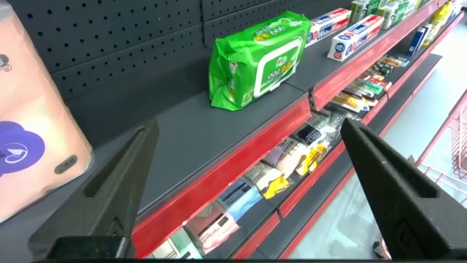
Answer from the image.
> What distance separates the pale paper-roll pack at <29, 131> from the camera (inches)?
It's 9.6 in away.
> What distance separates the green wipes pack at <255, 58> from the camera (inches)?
It's 13.6 in away.
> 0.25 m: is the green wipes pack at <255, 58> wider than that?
no
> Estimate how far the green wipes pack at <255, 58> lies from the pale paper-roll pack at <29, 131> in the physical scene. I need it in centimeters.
It comes to 28.4 cm.
